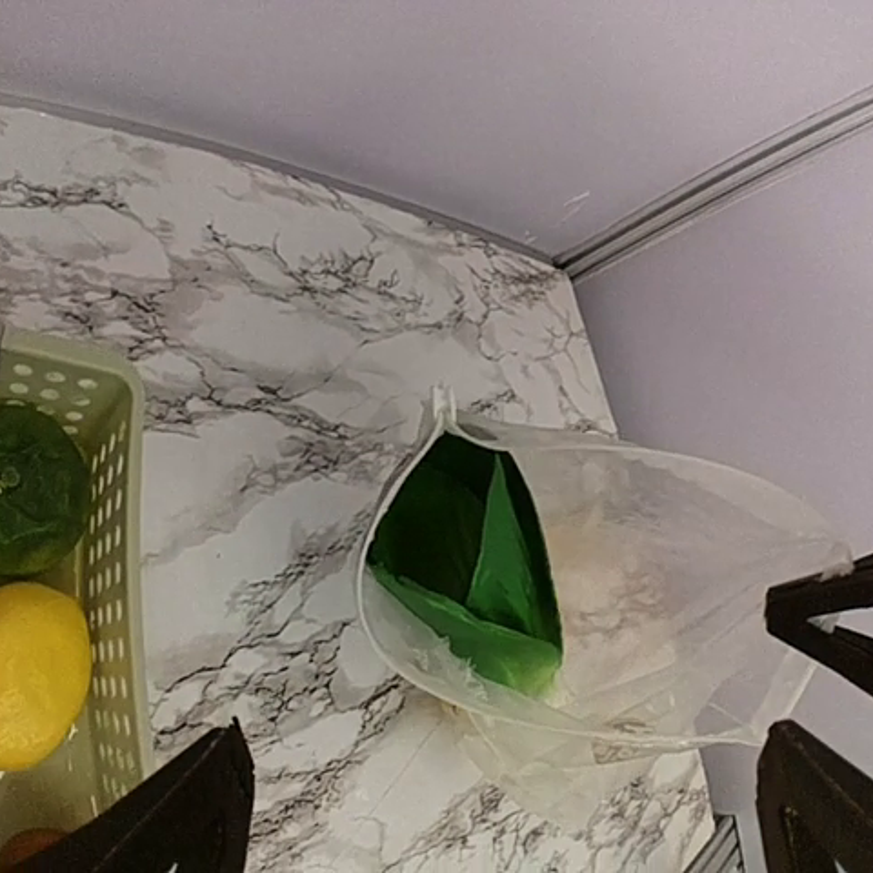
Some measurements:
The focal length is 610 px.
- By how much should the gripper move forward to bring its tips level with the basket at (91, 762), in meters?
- 0.072 m
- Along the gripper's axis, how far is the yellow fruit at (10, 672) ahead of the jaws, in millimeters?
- 55 mm
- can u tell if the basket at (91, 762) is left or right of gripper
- left
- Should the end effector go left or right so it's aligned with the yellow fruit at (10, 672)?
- left
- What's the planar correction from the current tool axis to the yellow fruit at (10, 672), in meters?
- left by 0.182 m; down by 0.058 m
